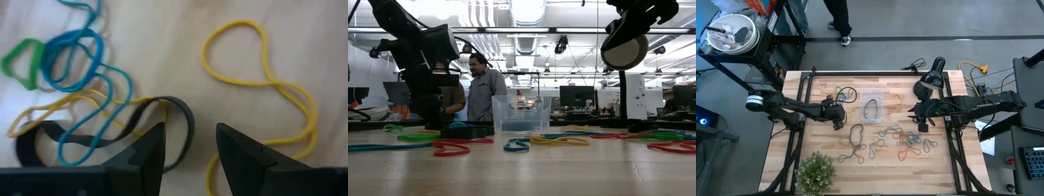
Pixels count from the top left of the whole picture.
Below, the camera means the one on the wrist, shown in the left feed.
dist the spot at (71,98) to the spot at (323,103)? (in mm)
177 mm
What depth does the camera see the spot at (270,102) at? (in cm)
10.5 cm
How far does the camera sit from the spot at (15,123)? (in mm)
165 mm
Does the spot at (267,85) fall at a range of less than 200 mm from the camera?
yes
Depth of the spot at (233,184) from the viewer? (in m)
0.082 m
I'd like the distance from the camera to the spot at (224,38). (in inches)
4.6 in
